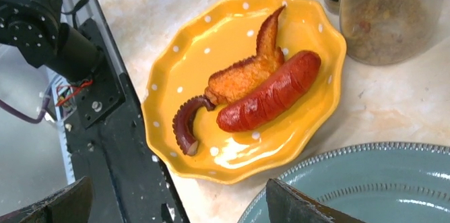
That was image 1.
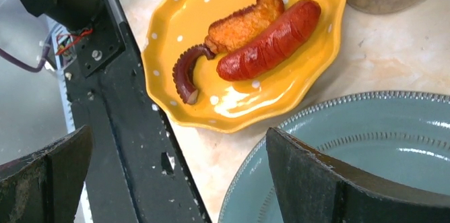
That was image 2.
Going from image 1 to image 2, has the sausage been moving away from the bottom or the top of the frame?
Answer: the bottom
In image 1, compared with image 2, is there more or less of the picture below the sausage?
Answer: less
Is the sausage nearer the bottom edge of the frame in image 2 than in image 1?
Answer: no
